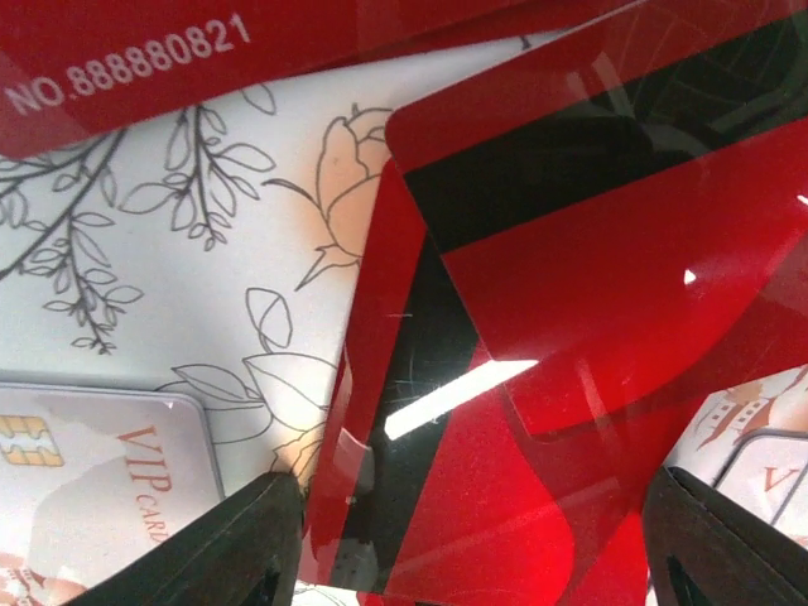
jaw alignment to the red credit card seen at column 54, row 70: 0.044 metres left, 0.070 metres up
